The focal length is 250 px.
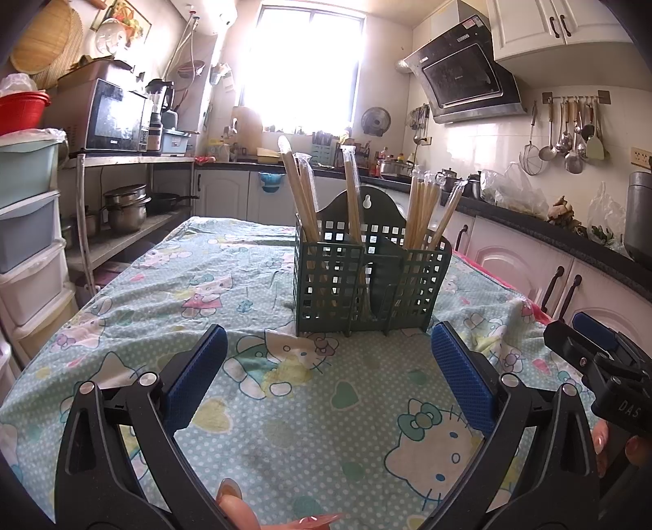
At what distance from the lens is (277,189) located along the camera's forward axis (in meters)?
1.707

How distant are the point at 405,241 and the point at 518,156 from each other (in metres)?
1.242

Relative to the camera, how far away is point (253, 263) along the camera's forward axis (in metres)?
0.439

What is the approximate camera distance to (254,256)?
468 mm

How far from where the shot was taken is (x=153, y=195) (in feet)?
4.547

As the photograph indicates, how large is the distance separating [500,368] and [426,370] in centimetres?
10.4

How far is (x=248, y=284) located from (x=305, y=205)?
0.153 metres

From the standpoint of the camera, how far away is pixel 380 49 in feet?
6.271

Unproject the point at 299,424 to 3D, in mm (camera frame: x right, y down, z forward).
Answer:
(-20, 125, 160)

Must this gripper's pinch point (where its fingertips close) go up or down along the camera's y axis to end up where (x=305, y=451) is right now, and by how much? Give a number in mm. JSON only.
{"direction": "down", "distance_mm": 99}

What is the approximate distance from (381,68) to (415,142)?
930 mm

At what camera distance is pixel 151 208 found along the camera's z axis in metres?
1.265

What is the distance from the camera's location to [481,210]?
25.88 inches

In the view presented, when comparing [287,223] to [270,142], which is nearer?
[287,223]

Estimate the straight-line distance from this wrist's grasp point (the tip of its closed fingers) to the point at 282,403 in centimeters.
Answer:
10.0

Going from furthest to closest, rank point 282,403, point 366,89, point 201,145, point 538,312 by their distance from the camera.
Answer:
point 366,89 > point 201,145 > point 538,312 > point 282,403

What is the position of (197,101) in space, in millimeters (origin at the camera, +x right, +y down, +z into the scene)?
(-1066, -1315, 1577)

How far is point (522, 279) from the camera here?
51.2 cm

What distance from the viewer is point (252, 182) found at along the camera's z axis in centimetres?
168.9

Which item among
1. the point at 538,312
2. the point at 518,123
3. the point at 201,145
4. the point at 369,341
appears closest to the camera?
the point at 369,341

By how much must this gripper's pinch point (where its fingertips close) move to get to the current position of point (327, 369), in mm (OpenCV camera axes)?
(2, 68, 90)

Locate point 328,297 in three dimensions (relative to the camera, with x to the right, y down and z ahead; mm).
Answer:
(3, 39, 262)

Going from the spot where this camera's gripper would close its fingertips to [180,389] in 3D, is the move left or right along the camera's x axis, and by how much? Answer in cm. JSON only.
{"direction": "left", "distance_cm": 4.6}

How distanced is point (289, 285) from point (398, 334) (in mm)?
176

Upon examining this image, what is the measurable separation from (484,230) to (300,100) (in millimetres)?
2176

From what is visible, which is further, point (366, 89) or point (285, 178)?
point (366, 89)

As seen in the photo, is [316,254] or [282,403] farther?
[316,254]
